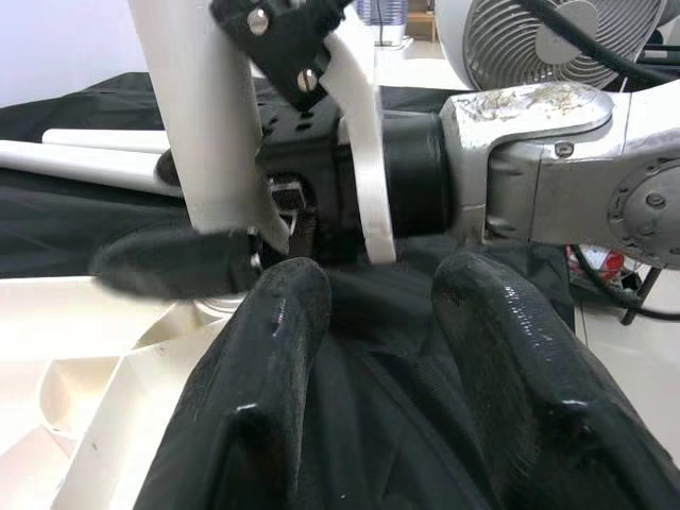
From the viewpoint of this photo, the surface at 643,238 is 14.2 centimetres away.
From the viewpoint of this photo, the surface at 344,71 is 11.6 centimetres away.
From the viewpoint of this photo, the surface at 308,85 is 12.2 centimetres away.
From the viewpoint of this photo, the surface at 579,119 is 13.4 centimetres away.
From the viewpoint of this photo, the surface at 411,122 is 15.0 centimetres away.
